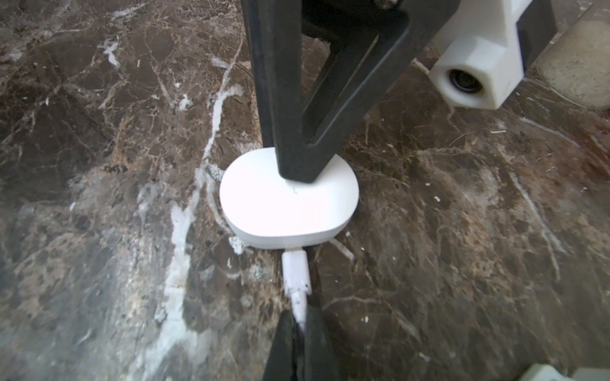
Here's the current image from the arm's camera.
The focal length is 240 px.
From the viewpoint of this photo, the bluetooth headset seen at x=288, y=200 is 9.8 centimeters away.
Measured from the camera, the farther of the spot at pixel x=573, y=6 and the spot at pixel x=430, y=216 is the spot at pixel x=573, y=6.
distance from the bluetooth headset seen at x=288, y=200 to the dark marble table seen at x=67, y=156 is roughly 12.2 centimeters
